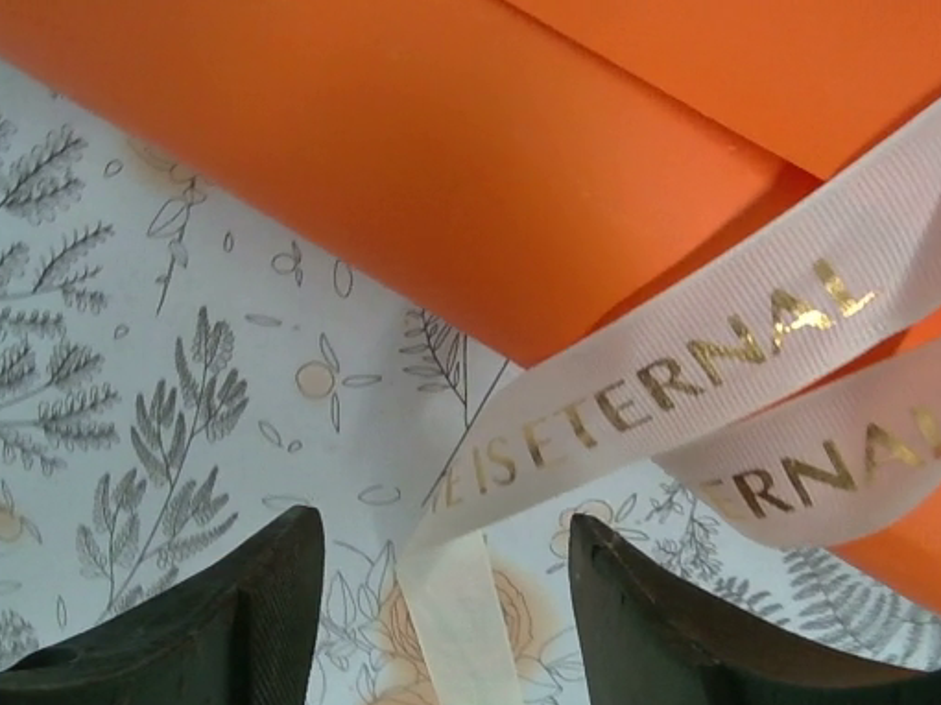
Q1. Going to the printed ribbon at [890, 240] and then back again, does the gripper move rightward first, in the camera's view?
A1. yes

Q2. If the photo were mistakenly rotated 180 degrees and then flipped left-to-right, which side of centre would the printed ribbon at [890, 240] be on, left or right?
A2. right

